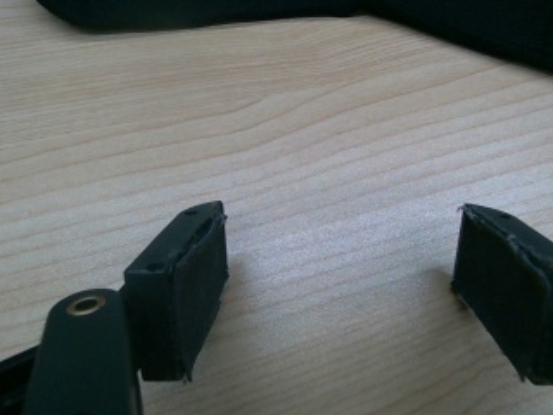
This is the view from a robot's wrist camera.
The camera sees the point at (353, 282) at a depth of 10.5 cm.
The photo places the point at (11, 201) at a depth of 12.6 cm.
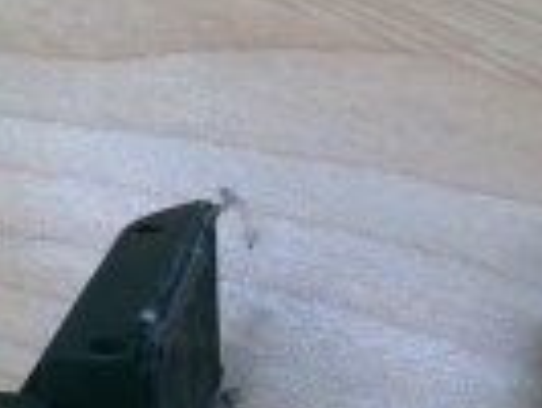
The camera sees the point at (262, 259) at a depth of 11.7 cm.
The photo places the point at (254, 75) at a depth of 13.4 cm.
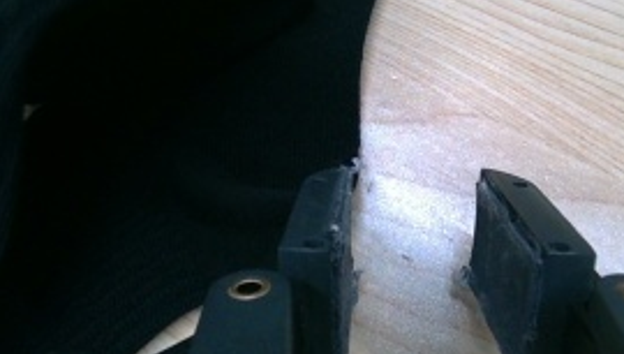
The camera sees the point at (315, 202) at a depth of 8.4 cm.
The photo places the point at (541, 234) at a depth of 6.6 cm.
